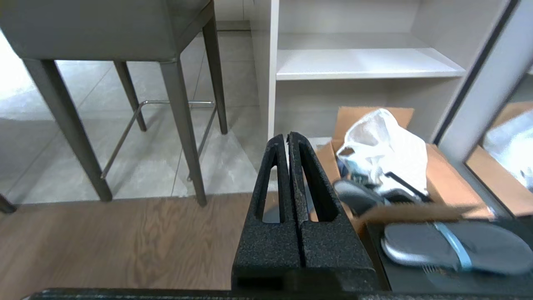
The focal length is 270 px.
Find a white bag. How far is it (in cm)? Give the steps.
Pixel: (382, 149)
Endpoints: (351, 126), (426, 190)
Size in pixels = sqrt((426 - 351)**2 + (190 - 126)**2) = 99 px
True size ~ 27.1 cm
Depth = focal length * true size / size in pixels = 270 * 27.1 / 99 = 73.9 cm
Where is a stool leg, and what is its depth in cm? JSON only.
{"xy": [43, 70], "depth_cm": 63.5}
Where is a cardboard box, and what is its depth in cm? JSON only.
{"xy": [452, 193], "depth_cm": 73.2}
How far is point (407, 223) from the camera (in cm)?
59.9
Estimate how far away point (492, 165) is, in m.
0.813
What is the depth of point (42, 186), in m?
0.994
